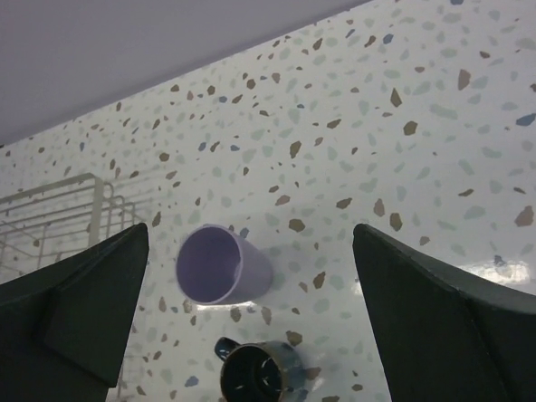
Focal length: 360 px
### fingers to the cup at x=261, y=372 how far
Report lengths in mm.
283

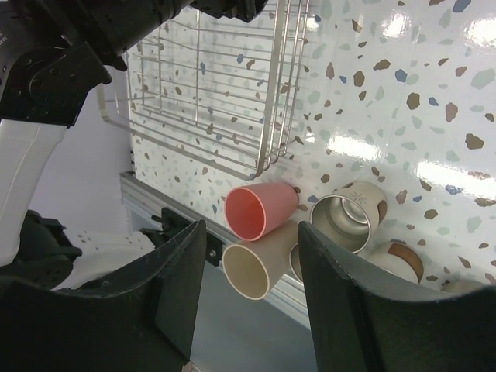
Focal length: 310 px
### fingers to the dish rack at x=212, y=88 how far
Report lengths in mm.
445

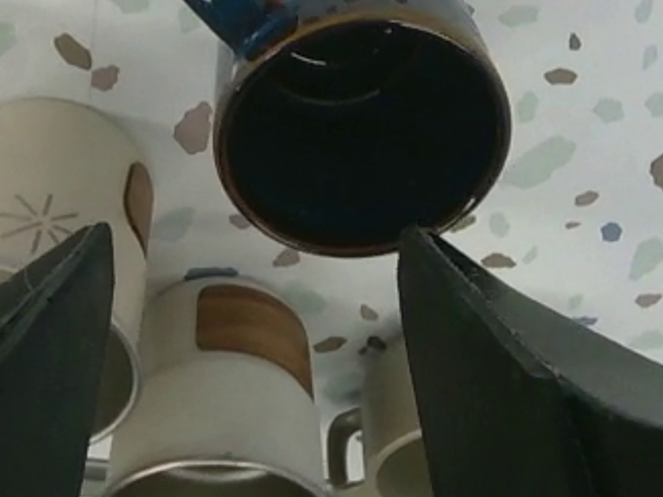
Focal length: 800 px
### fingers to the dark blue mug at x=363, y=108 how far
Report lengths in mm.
84

